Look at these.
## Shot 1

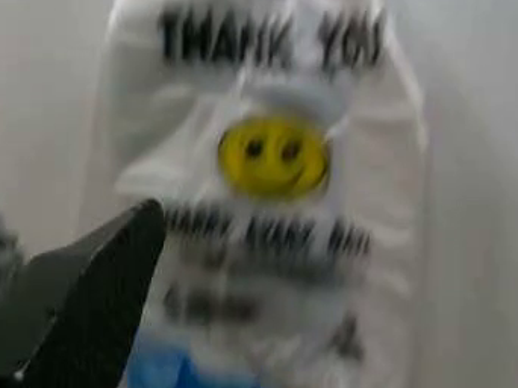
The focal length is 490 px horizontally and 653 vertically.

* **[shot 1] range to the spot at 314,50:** 47.1 cm
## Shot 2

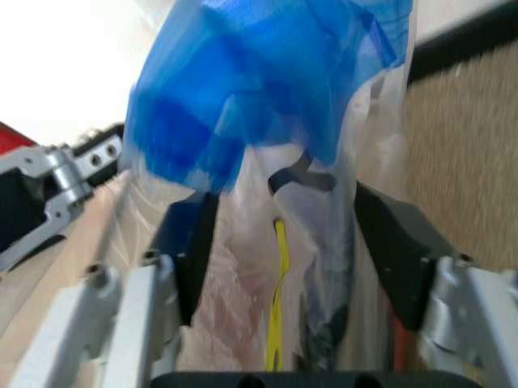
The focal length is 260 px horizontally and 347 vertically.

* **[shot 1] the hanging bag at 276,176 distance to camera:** 48.4 cm
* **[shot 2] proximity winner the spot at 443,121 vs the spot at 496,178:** the spot at 496,178
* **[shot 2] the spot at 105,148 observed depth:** 18.5 cm
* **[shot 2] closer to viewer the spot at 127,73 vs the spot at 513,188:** the spot at 513,188
